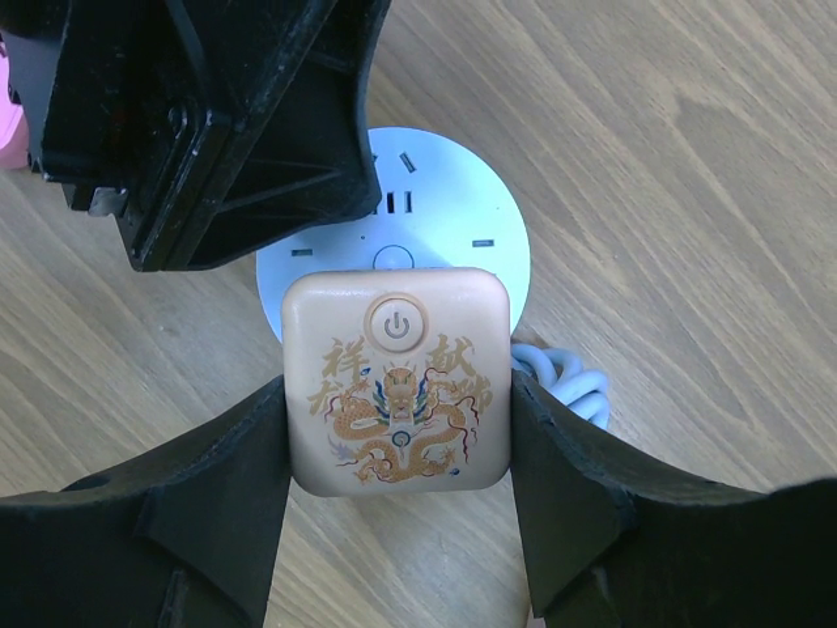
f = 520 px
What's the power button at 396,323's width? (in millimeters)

I'd say 13 millimeters.

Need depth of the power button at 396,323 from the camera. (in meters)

The power button at 396,323 sits about 0.126 meters away.

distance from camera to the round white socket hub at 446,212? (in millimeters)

The round white socket hub at 446,212 sits about 187 millimeters away.

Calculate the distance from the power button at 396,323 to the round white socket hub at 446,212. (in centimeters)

That's roughly 7.5 centimeters.

